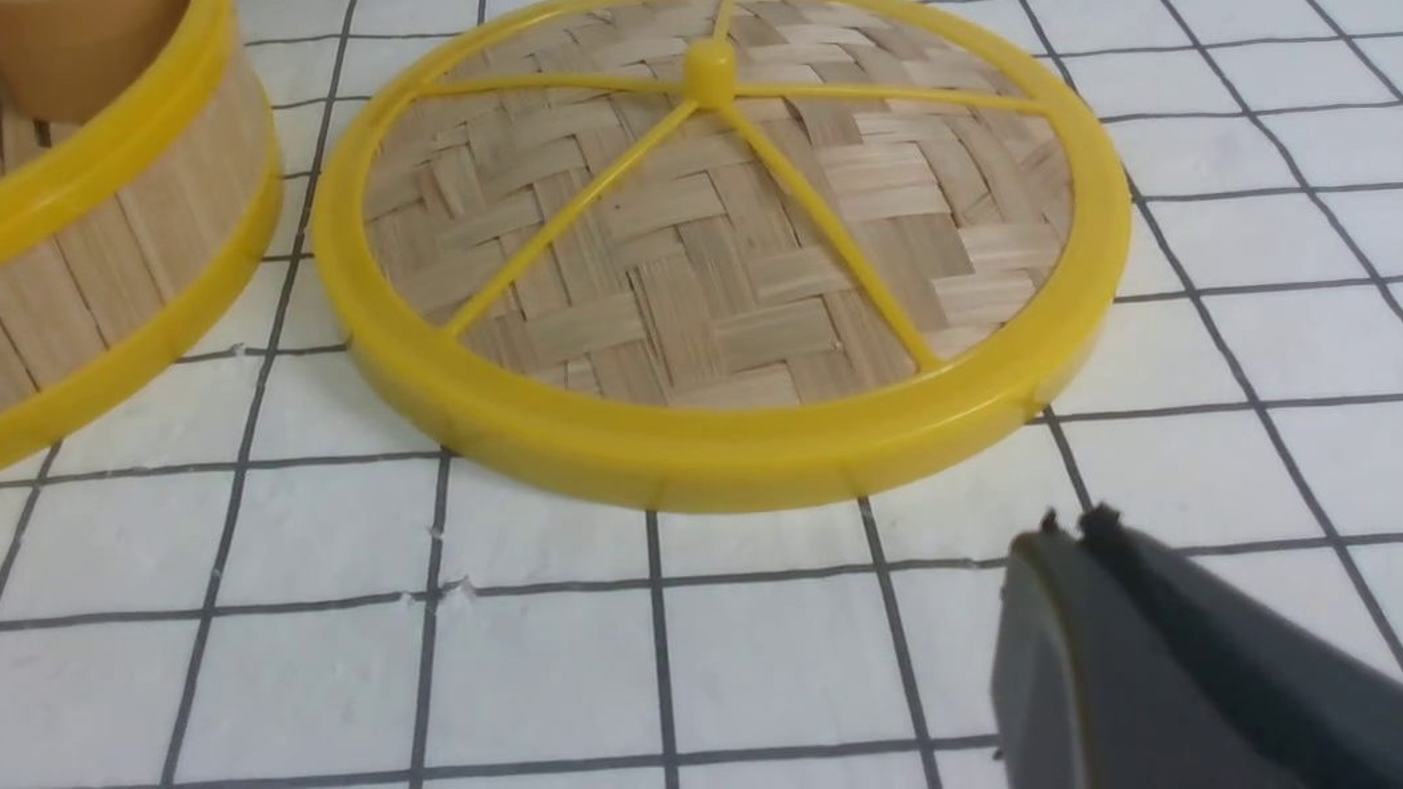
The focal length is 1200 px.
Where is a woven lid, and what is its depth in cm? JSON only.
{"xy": [721, 232], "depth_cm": 29.1}
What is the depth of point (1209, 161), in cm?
34.5
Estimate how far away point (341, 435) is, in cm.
29.0
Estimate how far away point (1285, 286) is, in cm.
30.6
